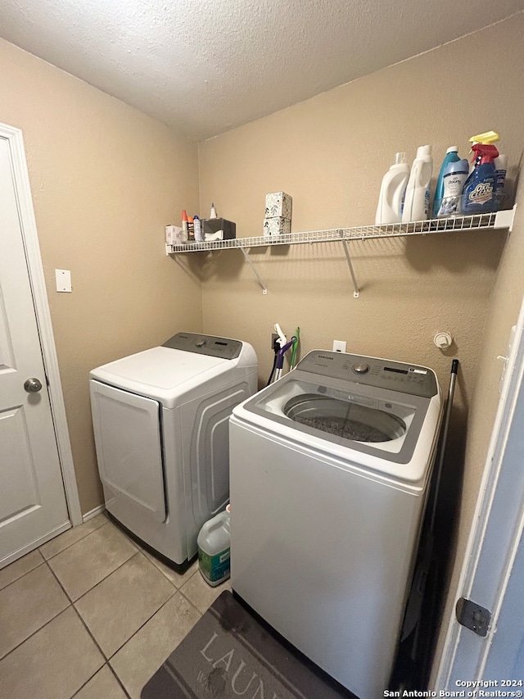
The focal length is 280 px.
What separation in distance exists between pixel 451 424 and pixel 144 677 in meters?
1.73

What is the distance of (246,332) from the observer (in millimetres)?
2096

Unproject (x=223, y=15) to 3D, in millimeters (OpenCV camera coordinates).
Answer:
(-149, -1309, 1099)

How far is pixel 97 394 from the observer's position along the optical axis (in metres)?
1.54

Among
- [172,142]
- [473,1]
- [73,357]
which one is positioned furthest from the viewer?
[172,142]

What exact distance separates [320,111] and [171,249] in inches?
48.0

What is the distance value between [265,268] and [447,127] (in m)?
1.13

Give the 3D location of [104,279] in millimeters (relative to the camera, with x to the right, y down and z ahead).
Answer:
(-947, -418, 1685)

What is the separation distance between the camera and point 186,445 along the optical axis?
1.33 metres

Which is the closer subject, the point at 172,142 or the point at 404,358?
the point at 404,358

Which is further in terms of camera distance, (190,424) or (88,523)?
(88,523)

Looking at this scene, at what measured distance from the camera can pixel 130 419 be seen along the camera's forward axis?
139 centimetres

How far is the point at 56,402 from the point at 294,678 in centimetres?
167

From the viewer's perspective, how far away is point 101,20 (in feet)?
3.67

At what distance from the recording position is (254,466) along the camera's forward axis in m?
1.04

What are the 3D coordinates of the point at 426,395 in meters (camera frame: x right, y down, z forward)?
(0.69, 0.19, 1.18)

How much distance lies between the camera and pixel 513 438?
16.7 inches

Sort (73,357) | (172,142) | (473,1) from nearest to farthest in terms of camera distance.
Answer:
(473,1) < (73,357) < (172,142)

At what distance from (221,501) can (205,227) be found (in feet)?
5.67

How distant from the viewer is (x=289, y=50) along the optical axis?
4.16 feet

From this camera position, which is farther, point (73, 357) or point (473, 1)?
point (73, 357)

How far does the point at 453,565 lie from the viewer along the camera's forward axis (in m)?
0.89

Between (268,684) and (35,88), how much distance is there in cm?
273
